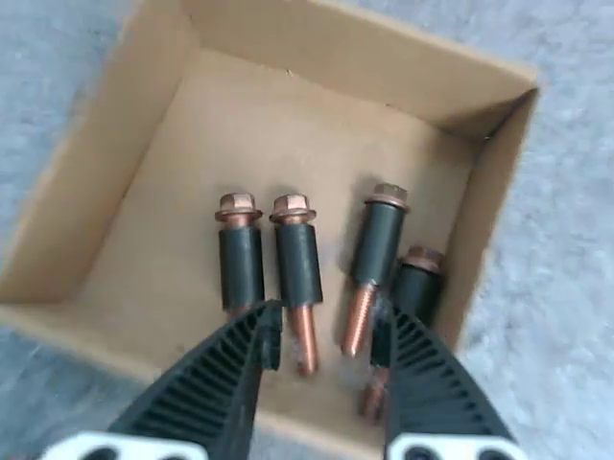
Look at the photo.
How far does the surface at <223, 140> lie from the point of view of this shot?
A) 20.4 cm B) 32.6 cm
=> A
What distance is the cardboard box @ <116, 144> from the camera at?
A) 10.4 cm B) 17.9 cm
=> B
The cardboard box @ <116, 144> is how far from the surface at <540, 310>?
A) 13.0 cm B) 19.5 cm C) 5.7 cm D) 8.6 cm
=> B
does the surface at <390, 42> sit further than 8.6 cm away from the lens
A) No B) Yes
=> B
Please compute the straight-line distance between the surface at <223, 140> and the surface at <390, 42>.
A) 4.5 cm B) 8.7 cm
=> B
